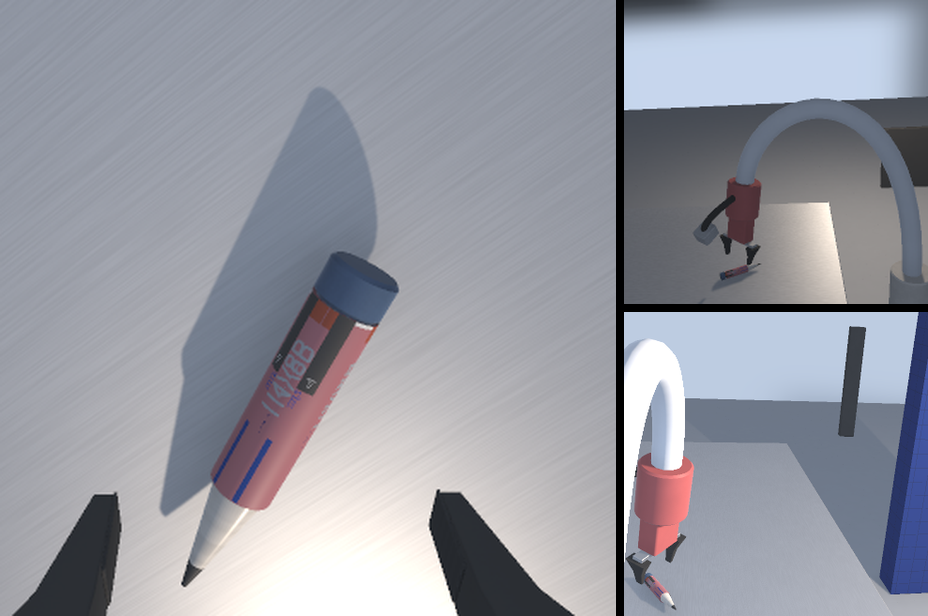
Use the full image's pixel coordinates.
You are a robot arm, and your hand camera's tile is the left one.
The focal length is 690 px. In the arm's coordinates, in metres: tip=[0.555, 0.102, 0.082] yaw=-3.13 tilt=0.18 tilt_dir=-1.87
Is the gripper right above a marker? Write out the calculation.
Marker: pixel (291, 399)
Where the gripper would land: (259, 425)
Gap right in the image ≈ 0.007 m
Gap up in the image ≈ 0.008 m
Image right, in the arm's axes = (cos(yaw), sin(yaw)) = (cos(-3.13), sin(-3.13)) = (-1.000, -0.012)
Image up, in the arm's axes = (-sin(yaw), cos(yaw)) = (0.012, -1.000)
Move = gap right × image right + gap up × image up = 0.007 × (-1.000, -0.012) + 0.008 × (0.012, -1.000) = (-0.007, -0.008) m
New position = tip + move = (0.555, 0.102) + (-0.007, -0.008) = (0.548, 0.094) m
Distance to move = √((-0.007)² + (-0.008)²) = 0.011 m
Lined up (within 0.02 m)? 0.011 < 0.02, so yes
